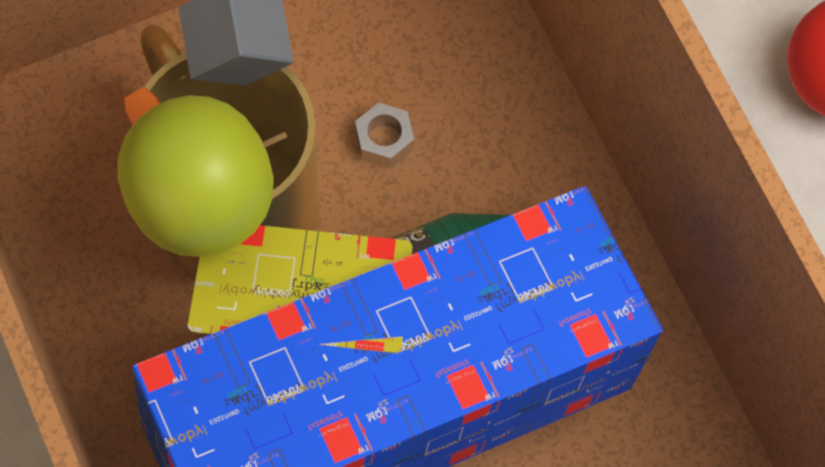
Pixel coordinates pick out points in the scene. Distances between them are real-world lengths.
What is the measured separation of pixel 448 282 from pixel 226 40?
0.452 ft

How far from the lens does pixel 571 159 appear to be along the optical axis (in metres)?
0.954

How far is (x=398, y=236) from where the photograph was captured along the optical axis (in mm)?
893

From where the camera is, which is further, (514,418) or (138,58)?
(138,58)

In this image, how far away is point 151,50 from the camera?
2.967 feet

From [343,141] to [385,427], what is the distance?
0.718ft

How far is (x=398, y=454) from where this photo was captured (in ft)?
2.586

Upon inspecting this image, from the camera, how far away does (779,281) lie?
794 mm

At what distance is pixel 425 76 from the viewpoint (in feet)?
3.175

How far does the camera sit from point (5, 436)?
2.964 ft

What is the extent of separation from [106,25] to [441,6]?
0.542ft

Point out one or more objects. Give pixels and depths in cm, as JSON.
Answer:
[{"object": "box", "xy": [456, 375], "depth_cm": 78.5}]

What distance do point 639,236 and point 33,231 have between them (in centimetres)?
28.9

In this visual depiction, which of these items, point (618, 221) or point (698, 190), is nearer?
point (698, 190)

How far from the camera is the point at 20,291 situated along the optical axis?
87.4 cm

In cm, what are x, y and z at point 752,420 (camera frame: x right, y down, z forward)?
(15.6, 8.6, 90.5)

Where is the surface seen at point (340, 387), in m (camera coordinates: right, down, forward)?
(-0.028, 0.061, 0.779)

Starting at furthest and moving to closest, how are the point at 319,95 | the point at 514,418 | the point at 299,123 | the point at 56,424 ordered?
the point at 319,95 > the point at 299,123 > the point at 514,418 > the point at 56,424
